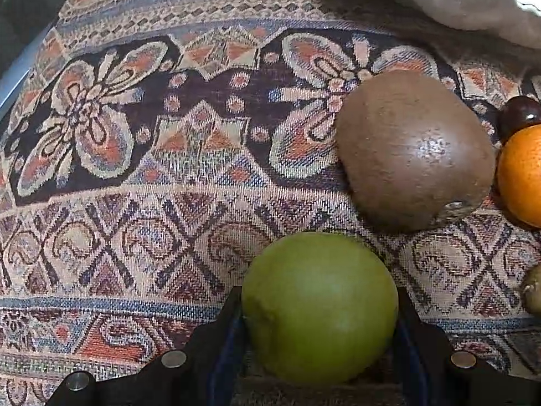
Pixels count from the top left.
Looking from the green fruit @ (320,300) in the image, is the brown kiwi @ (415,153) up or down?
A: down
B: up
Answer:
B
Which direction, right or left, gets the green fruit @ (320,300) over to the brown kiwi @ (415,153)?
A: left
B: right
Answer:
B
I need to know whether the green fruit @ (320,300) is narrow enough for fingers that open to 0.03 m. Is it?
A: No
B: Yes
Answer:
A
